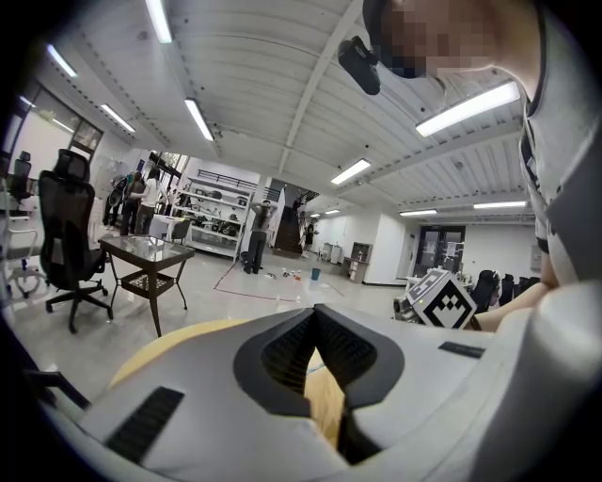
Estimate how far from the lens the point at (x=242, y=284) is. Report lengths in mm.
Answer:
1998 mm
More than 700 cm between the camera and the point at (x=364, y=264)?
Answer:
no
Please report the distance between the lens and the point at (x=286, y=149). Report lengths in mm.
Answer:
2461 mm
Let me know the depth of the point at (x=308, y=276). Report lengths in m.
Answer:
3.431 m
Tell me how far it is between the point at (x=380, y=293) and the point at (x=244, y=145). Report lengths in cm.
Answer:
484.1 cm
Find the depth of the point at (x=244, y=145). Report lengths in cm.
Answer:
273.8 cm
